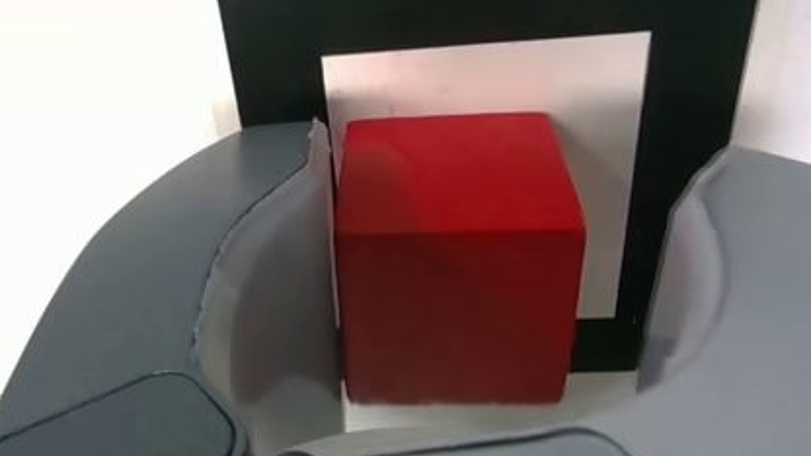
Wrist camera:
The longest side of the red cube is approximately 5 cm.
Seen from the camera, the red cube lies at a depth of 12 cm.
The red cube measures 4 cm across.
